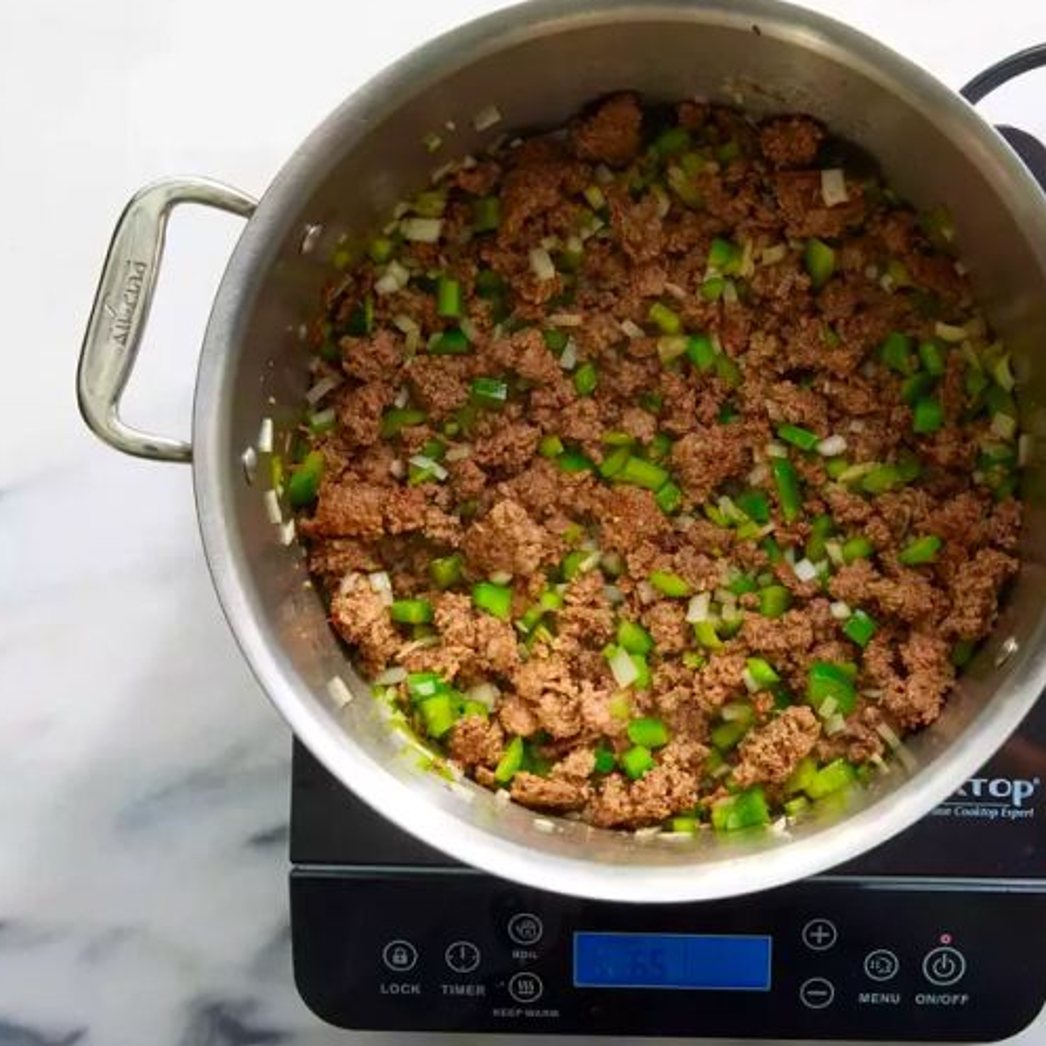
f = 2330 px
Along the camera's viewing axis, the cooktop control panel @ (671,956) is 82.1 centimeters out.
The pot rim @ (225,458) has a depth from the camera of 74.0 centimeters.
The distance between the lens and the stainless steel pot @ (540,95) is 81.0 centimeters.
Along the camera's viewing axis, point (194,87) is 87.1 centimeters out.
